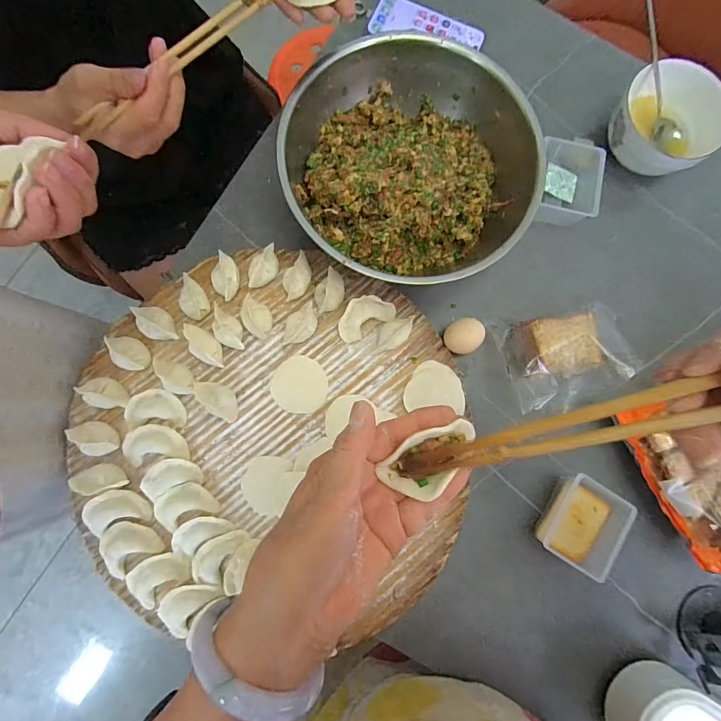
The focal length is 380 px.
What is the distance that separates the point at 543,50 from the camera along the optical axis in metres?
0.52

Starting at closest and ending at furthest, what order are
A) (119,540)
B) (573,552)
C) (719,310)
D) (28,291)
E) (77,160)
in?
(77,160) → (119,540) → (573,552) → (719,310) → (28,291)

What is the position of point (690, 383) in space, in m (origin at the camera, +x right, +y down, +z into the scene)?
(0.151, 0.011, 0.178)

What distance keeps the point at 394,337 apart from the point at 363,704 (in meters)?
0.37

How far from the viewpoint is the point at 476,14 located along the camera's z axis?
0.55m

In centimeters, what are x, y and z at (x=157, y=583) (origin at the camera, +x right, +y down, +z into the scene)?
(-20.7, 22.6, 38.4)

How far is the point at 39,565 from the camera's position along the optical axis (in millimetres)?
1054

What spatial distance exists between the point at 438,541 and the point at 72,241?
76.5 cm

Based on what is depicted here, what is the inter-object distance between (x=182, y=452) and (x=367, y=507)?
0.866 feet

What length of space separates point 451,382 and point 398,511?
0.23 meters

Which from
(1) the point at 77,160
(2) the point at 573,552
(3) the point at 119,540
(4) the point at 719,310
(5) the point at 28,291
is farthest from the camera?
(5) the point at 28,291

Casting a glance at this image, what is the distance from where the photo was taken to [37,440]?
0.38 meters

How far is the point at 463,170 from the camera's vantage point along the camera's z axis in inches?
17.01

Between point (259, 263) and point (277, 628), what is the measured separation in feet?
1.12

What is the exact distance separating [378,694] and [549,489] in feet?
0.93

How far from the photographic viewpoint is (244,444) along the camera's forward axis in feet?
1.37

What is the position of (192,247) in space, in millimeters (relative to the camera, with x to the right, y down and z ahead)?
(-204, -136, 465)

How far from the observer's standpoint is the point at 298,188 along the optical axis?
0.42 meters

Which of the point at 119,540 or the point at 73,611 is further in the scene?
the point at 73,611

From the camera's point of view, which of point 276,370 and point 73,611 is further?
point 73,611

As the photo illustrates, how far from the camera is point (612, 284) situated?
483 mm

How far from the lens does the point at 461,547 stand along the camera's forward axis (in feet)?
1.44
